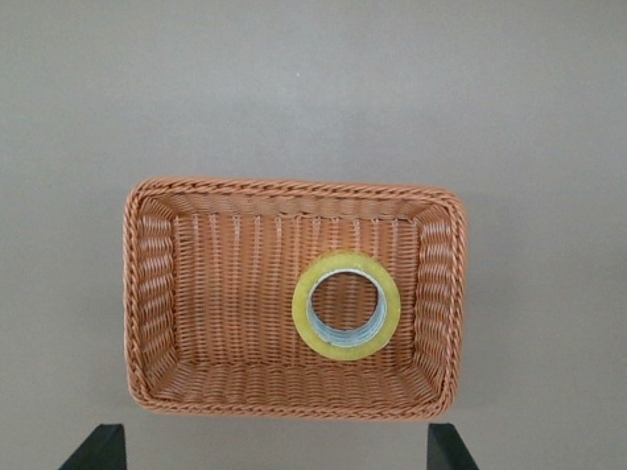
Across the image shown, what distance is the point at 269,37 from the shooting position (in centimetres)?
55.0

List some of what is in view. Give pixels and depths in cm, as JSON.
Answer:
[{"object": "basket", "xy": [293, 188], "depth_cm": 50.8}]

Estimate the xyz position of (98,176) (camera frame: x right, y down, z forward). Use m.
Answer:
(-0.237, -0.065, 0.562)

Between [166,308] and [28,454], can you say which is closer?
[166,308]

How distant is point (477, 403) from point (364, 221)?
255mm

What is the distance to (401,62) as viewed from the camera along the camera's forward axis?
0.555m

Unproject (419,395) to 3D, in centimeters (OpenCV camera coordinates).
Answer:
(11.2, 17.0, 53.9)

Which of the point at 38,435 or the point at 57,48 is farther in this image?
the point at 38,435

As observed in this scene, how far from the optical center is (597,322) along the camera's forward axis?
0.592m

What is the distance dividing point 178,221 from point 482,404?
0.411m

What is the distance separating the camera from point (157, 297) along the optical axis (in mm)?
544

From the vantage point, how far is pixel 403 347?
579 millimetres

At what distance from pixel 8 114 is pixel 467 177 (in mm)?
509

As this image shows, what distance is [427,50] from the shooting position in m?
0.554

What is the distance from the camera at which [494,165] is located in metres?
0.569

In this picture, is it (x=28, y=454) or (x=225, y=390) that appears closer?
(x=225, y=390)

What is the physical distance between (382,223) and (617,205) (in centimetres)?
26.8

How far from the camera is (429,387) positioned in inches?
21.36
